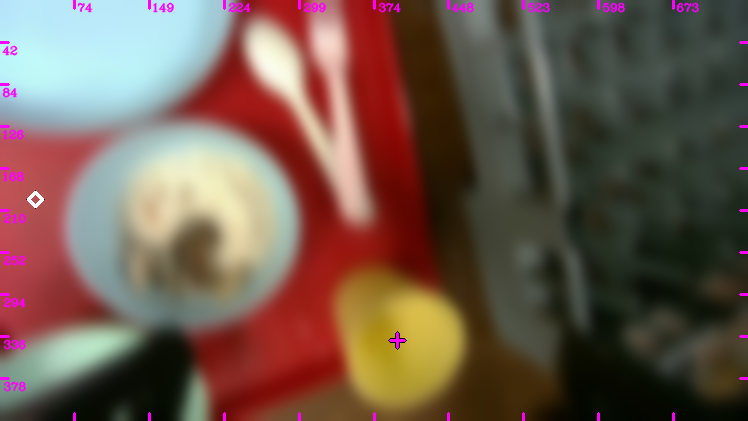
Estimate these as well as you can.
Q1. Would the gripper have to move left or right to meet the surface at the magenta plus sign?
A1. right

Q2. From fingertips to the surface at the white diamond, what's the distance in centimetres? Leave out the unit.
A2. 24.2

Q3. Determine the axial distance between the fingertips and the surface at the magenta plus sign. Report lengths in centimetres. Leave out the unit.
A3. 12.9

